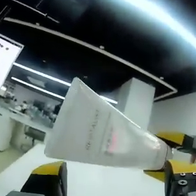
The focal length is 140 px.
<question>Estimate the camera's range to the spot at pixel [127, 69]. Round it. Reply in plain English.</question>
<answer>The distance from the camera to the spot at pixel [127, 69] is 11 ft.</answer>
<question>Estimate the camera's range to the spot at pixel [143, 88]. Round it. Reply in plain English.</question>
<answer>The distance from the camera to the spot at pixel [143, 88] is 11 ft.</answer>
<question>Estimate the camera's range to the spot at pixel [9, 120]. Round it. Reply in plain English.</question>
<answer>The distance from the camera to the spot at pixel [9, 120] is 7 ft.</answer>
<question>Estimate the camera's range to the spot at pixel [116, 24]. Round it. Reply in plain English.</question>
<answer>The distance from the camera to the spot at pixel [116, 24] is 7 ft.</answer>
<question>How far do you reckon the white squeeze tube near [100, 131] is from the spot at pixel [9, 120]? Round it. Reply in plain English.</question>
<answer>The distance separating the white squeeze tube near [100, 131] and the spot at pixel [9, 120] is roughly 9 ft.</answer>
<question>depth check: the spot at pixel [177, 75] beyond the white squeeze tube near [100, 131]? Answer yes or no.</question>
<answer>yes</answer>
